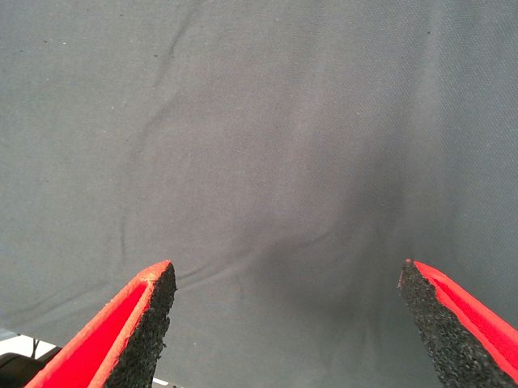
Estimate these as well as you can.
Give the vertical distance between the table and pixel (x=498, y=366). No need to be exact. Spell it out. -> eleven centimetres
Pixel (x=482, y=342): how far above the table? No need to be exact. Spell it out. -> eleven centimetres
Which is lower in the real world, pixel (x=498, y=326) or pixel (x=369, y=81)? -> pixel (x=369, y=81)
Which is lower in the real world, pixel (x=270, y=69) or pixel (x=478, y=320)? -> pixel (x=270, y=69)
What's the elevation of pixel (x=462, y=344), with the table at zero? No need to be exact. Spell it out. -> ten centimetres
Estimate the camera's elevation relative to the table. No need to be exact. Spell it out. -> seventeen centimetres
